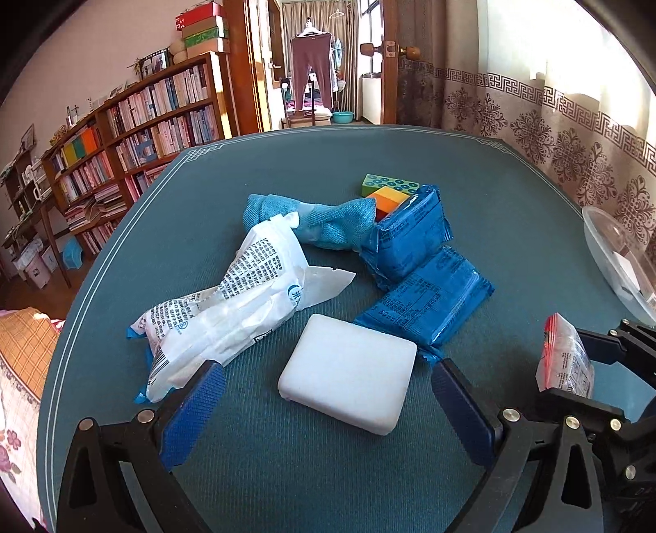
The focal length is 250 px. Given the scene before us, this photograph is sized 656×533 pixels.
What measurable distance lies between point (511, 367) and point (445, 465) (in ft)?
0.26

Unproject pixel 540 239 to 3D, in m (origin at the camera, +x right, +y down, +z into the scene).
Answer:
(0.243, -0.057, 0.212)

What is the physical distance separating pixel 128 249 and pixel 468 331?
0.35 m

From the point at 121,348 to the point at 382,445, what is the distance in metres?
0.20

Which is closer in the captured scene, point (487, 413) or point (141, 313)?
point (487, 413)

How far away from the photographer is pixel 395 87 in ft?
1.78

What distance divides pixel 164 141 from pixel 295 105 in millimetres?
1733

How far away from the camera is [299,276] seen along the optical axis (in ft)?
0.45

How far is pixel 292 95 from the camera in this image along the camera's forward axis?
2111 millimetres

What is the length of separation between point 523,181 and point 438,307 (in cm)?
37.1

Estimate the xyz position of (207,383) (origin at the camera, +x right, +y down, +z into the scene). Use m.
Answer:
(-0.051, 0.039, 0.090)

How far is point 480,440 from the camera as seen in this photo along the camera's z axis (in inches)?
2.38

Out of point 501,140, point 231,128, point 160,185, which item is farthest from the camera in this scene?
point 231,128

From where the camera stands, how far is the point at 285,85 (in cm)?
217.9

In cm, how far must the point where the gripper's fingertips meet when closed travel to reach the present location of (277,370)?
3.5

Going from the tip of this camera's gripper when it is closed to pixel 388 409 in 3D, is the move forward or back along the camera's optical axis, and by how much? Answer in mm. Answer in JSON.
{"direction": "back", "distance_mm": 30}

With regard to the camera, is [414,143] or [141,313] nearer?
[141,313]

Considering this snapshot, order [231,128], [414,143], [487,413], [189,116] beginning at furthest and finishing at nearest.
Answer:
[231,128] > [189,116] > [414,143] > [487,413]

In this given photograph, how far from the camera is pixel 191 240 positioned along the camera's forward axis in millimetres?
225

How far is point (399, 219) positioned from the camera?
0.16 meters

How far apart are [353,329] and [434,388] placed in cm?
5.0

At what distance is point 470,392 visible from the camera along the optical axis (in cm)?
7.8

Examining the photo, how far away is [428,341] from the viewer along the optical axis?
125mm

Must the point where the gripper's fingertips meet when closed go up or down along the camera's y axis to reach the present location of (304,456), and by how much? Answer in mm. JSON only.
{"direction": "down", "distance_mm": 52}

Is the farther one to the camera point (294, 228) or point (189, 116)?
point (189, 116)

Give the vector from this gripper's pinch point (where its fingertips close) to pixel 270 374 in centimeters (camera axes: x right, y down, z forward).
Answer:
(-3.4, 1.6, 1.0)

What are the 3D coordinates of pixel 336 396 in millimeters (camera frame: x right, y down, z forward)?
(3, 48, 105)
